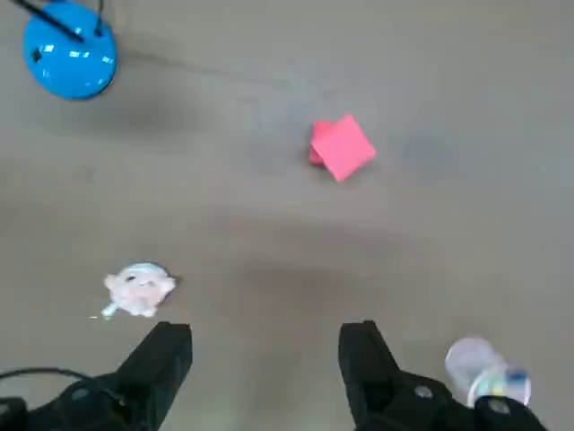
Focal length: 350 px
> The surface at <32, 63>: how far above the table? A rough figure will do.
About 0.02 m.
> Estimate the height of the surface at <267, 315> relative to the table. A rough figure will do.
About 0.00 m.
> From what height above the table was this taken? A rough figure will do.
About 0.57 m.
